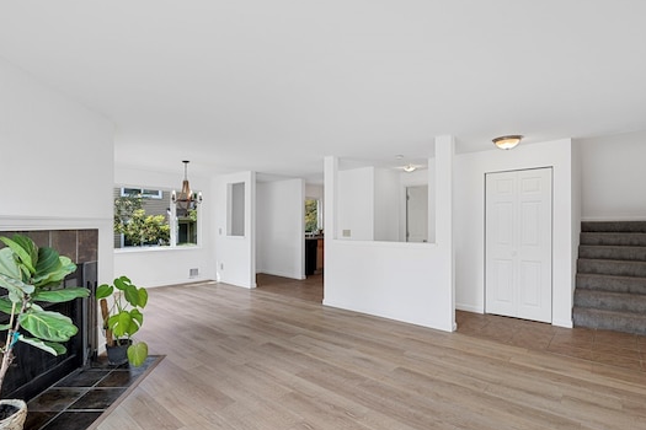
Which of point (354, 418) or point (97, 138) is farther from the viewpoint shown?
point (97, 138)

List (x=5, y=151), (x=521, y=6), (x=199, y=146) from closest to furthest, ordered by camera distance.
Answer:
(x=521, y=6) < (x=5, y=151) < (x=199, y=146)

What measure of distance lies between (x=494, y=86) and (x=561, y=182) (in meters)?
2.55

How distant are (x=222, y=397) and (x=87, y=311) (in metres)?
1.57

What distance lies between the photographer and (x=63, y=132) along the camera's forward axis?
107 inches

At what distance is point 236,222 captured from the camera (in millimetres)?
7706

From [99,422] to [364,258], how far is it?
382 cm

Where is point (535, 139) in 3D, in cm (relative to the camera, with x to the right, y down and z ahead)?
(269, -96, 456)

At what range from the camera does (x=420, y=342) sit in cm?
385

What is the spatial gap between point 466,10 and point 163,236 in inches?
267

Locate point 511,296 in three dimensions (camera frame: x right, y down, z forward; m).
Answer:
(2.67, 1.19, 5.01)

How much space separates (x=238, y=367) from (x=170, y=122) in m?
2.64

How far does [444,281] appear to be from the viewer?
14.2 ft

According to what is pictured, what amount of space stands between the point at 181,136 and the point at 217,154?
1031 millimetres

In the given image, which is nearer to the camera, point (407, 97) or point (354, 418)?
point (354, 418)

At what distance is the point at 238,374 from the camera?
2887mm

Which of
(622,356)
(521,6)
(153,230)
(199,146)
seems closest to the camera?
(521,6)

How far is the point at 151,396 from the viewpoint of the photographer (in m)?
2.45

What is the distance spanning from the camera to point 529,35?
6.77 feet

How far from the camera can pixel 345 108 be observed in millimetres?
3280

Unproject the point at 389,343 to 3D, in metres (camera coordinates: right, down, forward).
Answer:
(0.73, 1.46, 3.80)

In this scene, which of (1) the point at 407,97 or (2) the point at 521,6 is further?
(1) the point at 407,97

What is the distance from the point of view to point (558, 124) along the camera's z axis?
12.9 feet
